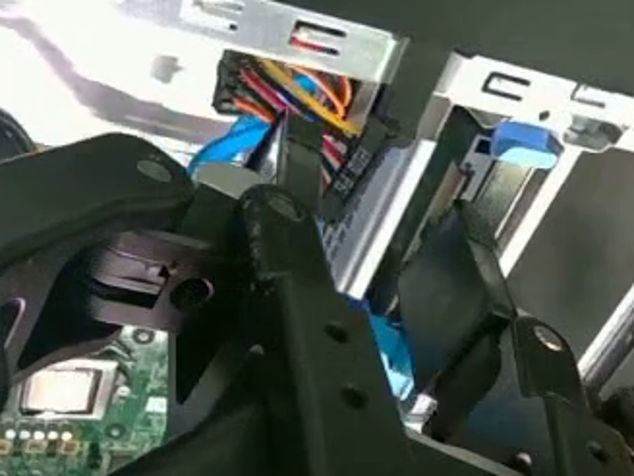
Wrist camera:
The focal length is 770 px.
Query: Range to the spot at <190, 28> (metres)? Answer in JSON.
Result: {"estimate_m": 0.148}
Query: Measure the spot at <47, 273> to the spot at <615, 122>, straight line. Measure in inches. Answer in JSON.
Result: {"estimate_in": 5.8}
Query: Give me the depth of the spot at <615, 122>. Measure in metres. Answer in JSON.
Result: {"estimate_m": 0.190}
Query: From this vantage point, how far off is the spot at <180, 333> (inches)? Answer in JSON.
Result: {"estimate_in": 4.5}
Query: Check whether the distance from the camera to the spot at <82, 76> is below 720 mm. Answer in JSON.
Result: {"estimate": true}
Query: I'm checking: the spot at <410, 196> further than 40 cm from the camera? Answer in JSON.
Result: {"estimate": false}
